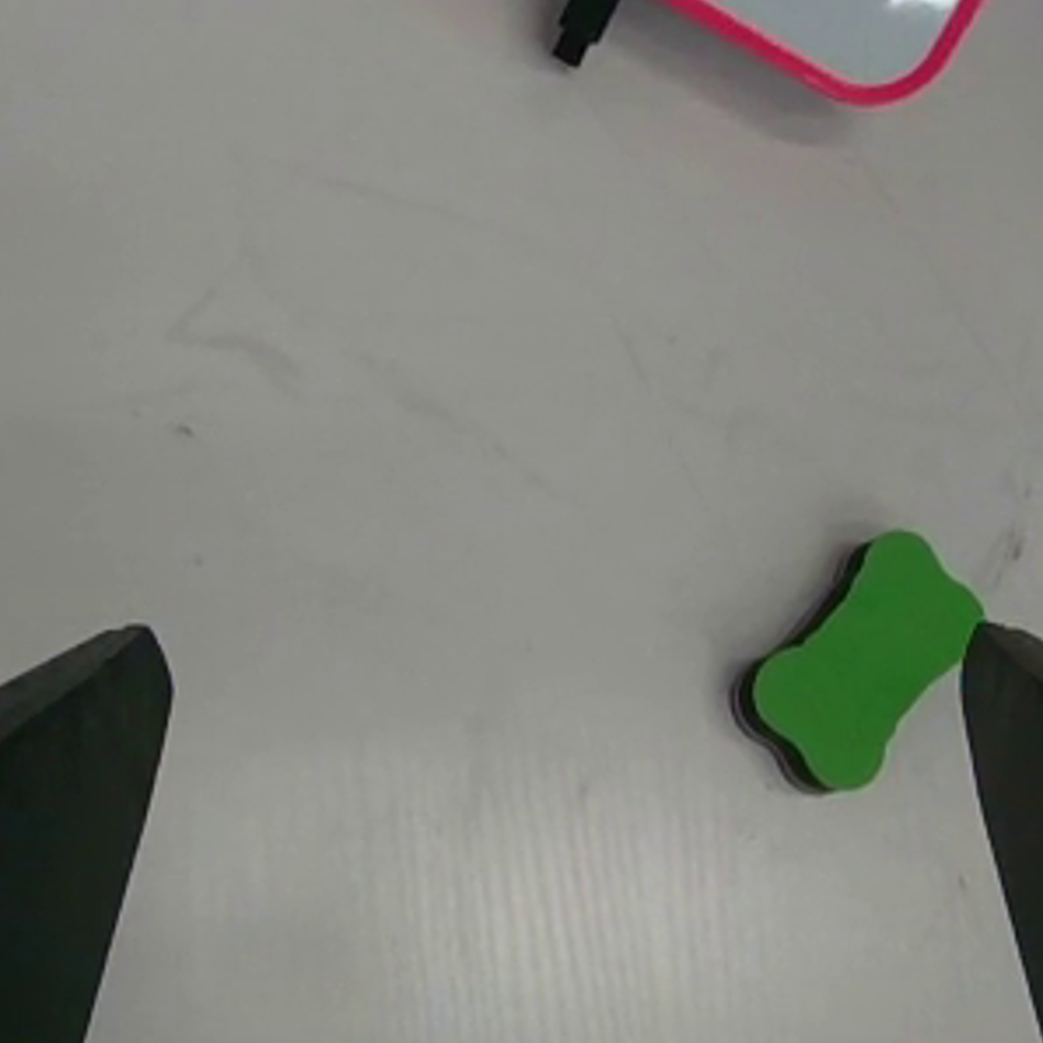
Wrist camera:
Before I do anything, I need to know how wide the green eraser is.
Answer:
About 3 cm.
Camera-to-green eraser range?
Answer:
About 36 cm.
